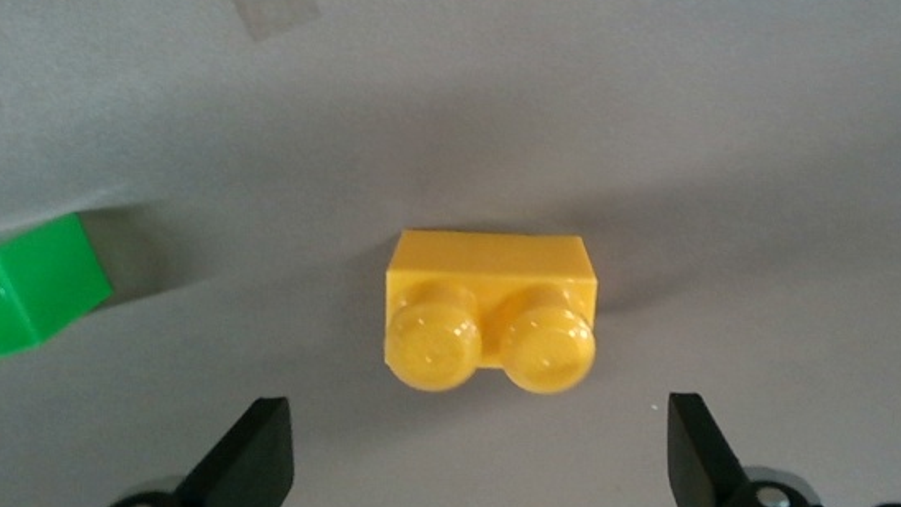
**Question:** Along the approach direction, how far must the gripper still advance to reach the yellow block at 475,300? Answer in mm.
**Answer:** 26 mm

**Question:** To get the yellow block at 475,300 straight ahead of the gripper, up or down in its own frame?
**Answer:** up

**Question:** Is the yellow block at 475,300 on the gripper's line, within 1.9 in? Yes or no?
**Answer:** yes

